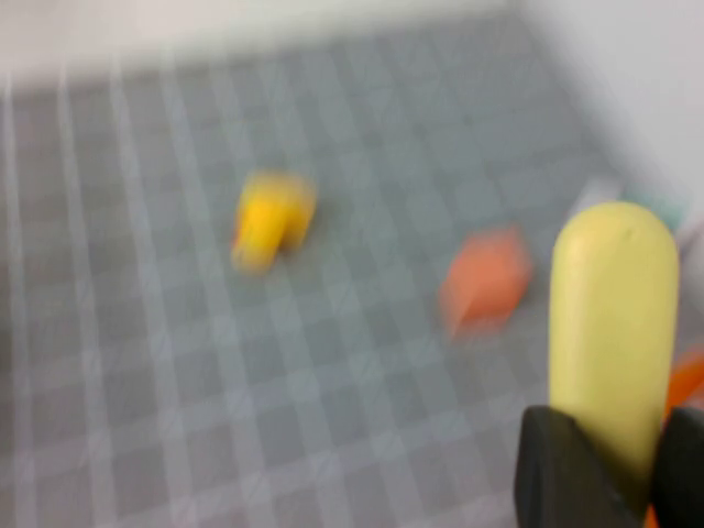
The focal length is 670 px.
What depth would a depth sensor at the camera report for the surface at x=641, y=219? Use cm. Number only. 10.6
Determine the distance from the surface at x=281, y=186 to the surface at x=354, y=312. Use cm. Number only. 11.5
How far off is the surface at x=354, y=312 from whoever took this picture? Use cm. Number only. 44.1
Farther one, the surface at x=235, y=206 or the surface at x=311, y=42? surface at x=311, y=42
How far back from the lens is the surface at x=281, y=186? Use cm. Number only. 48.9
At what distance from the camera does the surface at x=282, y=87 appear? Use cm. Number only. 53.8
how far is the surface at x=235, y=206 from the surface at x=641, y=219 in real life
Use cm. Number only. 39.4
